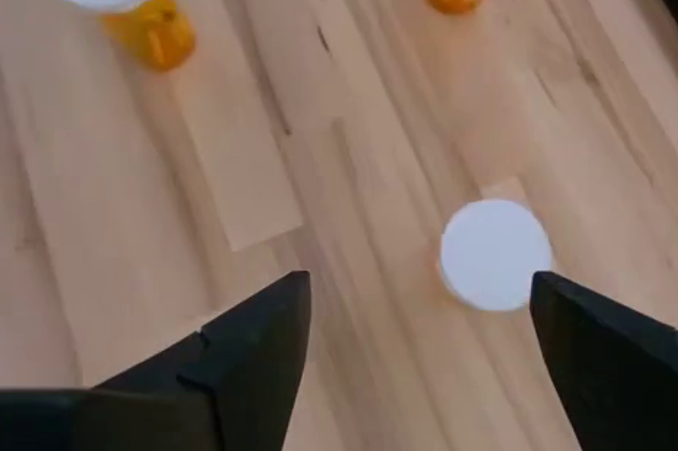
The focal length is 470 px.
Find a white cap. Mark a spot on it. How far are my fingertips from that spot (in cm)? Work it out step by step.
Where the fingertips would meet: pixel (427, 289), depth ≈ 10.9 cm
White cap: pixel (493, 242), depth ≈ 19.2 cm
Ahead = object depth - fingertip depth = 19.2 - 10.9 = 8.3 cm
Right of the fingertips ≈ 3.5 cm
Down from the fingertips ≈ -0.5 cm
Straight-line distance = √(ahead² + right² + down²) = √(8.3² + 3.5² + (-0.5)²) = 9.0 cm
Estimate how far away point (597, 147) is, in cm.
27.0
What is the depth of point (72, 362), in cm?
24.3
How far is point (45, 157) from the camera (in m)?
0.267
